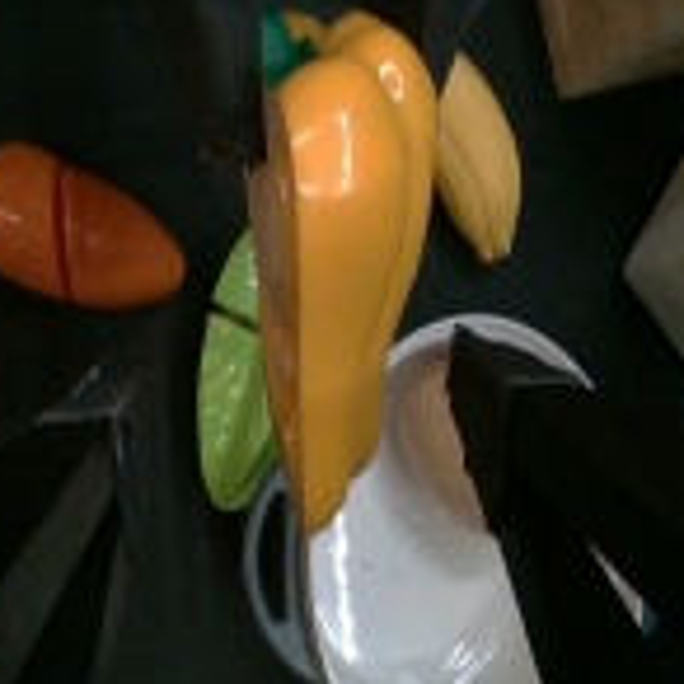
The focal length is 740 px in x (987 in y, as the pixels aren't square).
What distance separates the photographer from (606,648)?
114mm

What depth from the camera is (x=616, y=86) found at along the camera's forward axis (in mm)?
353

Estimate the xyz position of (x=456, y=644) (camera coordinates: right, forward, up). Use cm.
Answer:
(4.5, 30.2, -8.9)

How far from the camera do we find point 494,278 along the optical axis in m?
0.326

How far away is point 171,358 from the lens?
0.277m

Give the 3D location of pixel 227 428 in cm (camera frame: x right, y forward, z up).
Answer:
(-4.0, 25.5, -2.2)

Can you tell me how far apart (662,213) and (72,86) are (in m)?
0.257

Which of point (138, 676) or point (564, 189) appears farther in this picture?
point (564, 189)

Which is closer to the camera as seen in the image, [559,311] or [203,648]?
[203,648]

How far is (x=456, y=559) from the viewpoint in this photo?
0.999 ft

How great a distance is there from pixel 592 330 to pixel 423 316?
82 millimetres

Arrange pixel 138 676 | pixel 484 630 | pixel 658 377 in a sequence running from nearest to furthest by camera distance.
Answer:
pixel 138 676
pixel 484 630
pixel 658 377

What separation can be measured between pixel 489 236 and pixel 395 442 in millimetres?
73

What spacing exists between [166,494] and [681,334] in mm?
231

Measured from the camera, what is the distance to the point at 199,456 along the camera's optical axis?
0.278m

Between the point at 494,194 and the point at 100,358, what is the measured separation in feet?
0.526

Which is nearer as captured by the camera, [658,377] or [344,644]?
[344,644]

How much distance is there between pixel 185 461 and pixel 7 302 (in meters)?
0.079

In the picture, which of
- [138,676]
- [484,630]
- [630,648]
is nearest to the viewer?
[630,648]

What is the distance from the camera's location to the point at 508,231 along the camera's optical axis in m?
0.307

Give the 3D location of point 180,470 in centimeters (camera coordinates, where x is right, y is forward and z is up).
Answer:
(-6.1, 27.6, -3.6)

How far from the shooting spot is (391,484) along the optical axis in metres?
0.298

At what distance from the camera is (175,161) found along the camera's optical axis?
28.3cm
